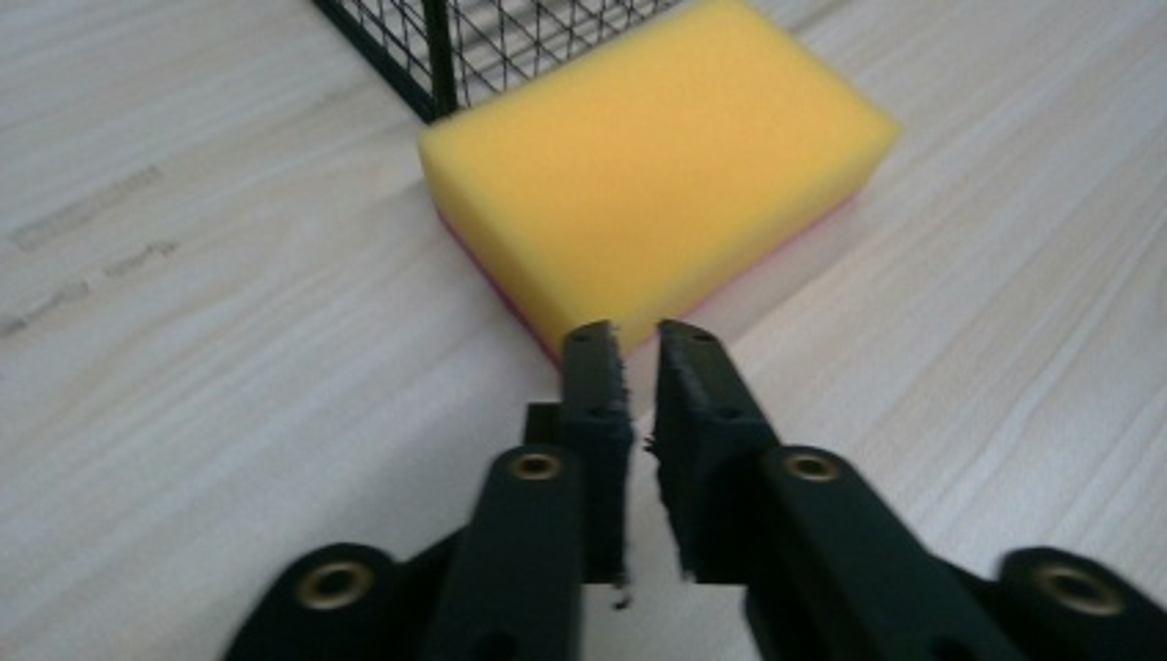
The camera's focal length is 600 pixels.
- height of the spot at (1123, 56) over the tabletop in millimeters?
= 0
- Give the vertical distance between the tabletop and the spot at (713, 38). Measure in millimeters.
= 29
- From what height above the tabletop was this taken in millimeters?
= 144
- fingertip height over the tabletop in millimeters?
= 39
